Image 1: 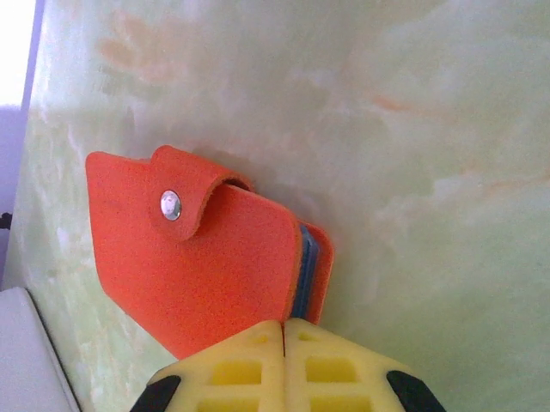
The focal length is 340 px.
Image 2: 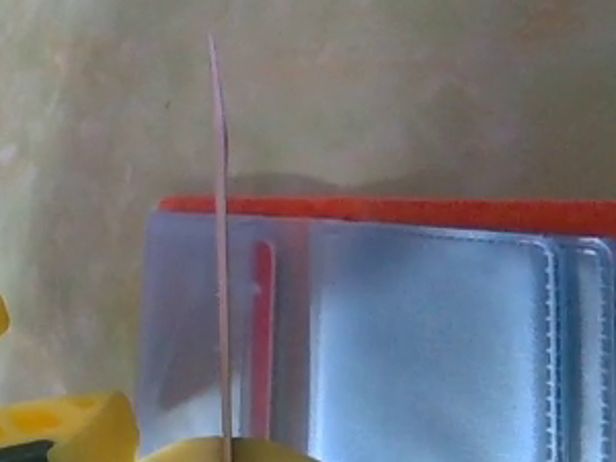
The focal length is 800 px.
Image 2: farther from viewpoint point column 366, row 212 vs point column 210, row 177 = point column 210, row 177
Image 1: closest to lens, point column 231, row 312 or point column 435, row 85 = point column 435, row 85
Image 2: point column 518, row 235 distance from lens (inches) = 5
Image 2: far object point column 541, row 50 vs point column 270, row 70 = point column 270, row 70
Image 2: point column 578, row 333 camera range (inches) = 4
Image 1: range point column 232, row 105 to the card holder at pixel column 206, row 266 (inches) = 2
